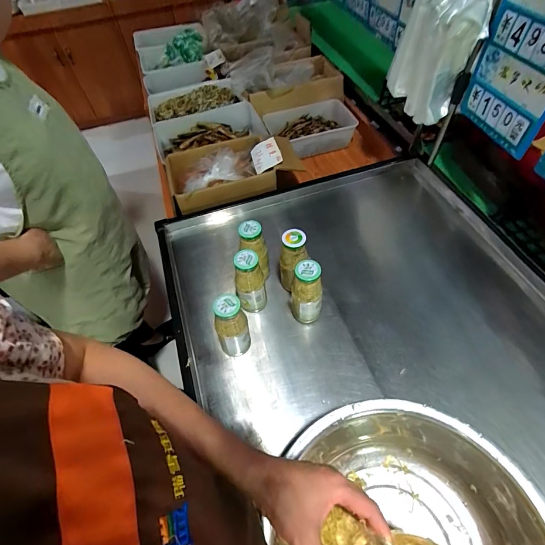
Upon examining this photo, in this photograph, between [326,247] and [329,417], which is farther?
[326,247]

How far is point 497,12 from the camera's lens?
0.65 meters

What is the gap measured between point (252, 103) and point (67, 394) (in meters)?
1.29

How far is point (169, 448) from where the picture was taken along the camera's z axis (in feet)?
0.72

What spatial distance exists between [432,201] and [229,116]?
31.07 inches

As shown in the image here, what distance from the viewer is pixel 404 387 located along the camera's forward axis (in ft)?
2.17

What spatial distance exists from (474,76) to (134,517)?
956 millimetres

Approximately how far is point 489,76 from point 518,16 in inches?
4.29

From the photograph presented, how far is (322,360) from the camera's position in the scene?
0.71 metres

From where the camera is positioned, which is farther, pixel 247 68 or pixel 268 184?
pixel 247 68

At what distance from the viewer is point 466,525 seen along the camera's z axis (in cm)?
53.0

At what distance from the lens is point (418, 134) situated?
102.9cm

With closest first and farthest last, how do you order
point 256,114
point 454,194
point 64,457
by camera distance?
point 64,457, point 454,194, point 256,114

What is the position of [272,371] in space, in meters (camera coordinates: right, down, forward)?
(0.001, 0.212, 0.711)

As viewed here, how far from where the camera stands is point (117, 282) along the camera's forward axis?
87.1 cm

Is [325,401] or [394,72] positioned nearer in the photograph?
[325,401]

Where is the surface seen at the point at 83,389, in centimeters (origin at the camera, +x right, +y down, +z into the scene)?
(-11.1, 6.9, 19.5)

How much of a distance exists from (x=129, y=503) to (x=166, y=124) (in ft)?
4.28

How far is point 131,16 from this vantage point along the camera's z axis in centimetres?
190.3

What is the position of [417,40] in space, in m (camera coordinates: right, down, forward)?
(0.328, -0.524, 0.753)

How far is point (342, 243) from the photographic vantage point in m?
0.91

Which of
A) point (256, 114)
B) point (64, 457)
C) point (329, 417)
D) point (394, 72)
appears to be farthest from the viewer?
point (256, 114)

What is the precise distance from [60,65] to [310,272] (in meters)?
2.12
